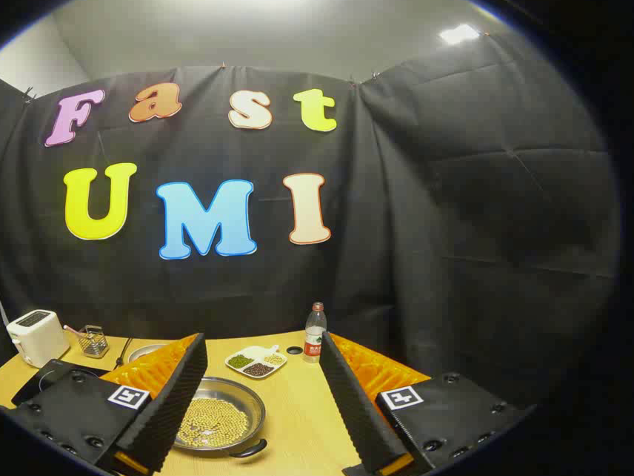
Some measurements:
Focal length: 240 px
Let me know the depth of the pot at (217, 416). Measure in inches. Close to 14.0 inches.
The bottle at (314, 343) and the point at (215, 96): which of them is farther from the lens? The point at (215, 96) sits farther back.
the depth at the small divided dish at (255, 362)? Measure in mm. Roughly 603 millimeters.
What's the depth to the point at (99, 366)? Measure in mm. Roughly 379 millimeters from the viewpoint.
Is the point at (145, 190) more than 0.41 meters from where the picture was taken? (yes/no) yes
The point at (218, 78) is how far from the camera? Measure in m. 0.756 meters, roughly.
